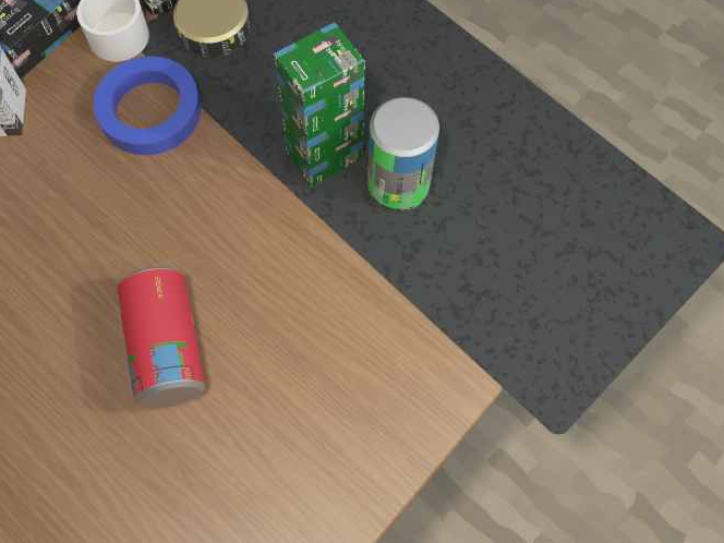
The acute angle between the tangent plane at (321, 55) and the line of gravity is 90 deg.
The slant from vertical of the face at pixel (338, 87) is 0 deg.
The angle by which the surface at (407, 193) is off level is 90 deg.
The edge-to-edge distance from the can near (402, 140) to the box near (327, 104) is 17 mm.
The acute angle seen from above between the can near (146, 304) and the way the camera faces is 16 deg.
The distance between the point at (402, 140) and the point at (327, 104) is 78 mm.
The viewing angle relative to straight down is 23 deg.
